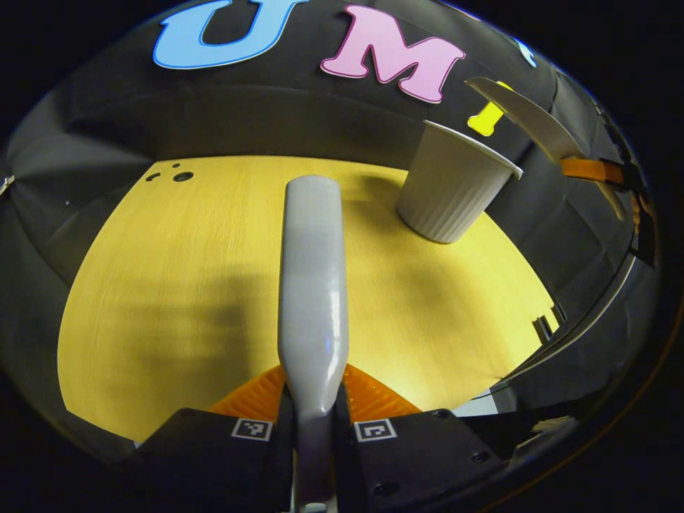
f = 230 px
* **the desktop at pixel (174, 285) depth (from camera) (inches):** 9.6
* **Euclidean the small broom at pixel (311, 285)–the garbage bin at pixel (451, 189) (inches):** 15.2
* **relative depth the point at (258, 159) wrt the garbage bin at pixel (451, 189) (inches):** 7.4
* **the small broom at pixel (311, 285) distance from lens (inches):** 4.2
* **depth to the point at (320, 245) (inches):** 4.6
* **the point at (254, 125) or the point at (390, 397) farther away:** point at (254, 125)
